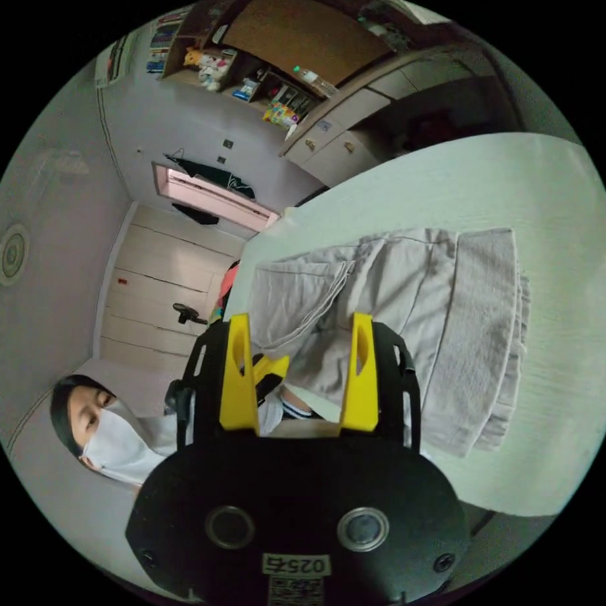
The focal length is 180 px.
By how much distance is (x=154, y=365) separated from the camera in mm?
3244

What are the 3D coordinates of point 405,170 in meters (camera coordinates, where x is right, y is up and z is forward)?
(0.177, 0.231, 0.245)

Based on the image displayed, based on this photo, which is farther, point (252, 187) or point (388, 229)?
point (252, 187)

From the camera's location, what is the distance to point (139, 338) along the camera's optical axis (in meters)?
3.06

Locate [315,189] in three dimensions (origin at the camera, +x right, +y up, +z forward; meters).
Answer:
(0.165, 1.479, 2.173)

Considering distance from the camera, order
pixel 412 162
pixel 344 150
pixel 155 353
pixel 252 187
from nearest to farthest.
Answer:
pixel 412 162 → pixel 344 150 → pixel 252 187 → pixel 155 353

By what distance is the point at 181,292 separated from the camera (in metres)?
3.54

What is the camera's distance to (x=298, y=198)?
2462mm

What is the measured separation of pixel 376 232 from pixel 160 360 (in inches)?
186.14

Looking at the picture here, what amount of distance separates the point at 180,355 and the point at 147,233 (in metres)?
2.83

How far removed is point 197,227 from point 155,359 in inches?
121.75

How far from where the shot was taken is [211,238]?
379.4 centimetres

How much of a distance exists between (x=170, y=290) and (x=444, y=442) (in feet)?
14.70

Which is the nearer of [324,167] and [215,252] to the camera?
[324,167]

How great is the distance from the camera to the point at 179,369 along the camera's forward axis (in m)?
3.54

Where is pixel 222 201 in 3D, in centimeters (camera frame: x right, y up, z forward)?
(-157.2, 200.8, 315.6)

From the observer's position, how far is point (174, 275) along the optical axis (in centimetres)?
343.7

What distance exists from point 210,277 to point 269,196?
2.31 m

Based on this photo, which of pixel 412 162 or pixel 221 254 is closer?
pixel 412 162

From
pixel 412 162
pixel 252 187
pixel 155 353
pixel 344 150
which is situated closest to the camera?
pixel 412 162

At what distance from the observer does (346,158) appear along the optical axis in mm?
1017

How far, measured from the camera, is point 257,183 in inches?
88.34

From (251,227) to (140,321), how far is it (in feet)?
10.29
